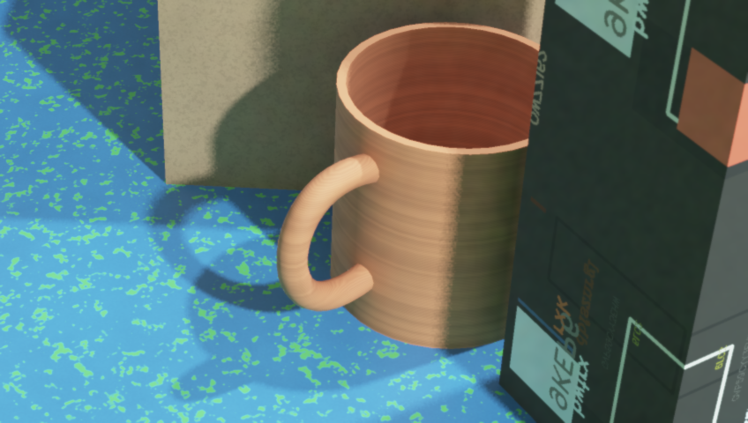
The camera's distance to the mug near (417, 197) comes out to 20 inches.
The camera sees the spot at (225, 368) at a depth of 21 inches.
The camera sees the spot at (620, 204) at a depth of 18 inches.
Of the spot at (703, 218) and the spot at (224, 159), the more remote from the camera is the spot at (224, 159).
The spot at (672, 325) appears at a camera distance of 17 inches.
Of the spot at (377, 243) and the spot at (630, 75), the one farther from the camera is the spot at (377, 243).
